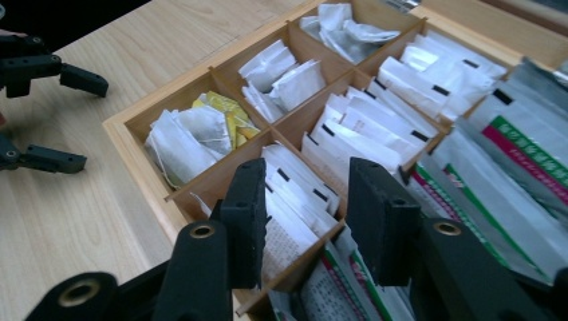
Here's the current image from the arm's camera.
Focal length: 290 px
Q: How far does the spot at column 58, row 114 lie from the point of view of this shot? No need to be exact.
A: Looks like 30 cm.
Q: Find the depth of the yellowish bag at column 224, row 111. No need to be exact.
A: It's roughly 19 cm from the lens.
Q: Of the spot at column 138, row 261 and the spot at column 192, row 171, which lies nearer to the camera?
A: The spot at column 192, row 171 is nearer the lens.
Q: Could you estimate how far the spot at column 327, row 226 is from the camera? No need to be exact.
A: Close to 15 cm.
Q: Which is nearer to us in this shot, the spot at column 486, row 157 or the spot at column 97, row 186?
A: The spot at column 486, row 157 is nearer the lens.
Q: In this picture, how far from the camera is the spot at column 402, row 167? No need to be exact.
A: Around 15 cm.
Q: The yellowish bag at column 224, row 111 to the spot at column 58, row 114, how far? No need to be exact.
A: Somewhere around 23 cm.
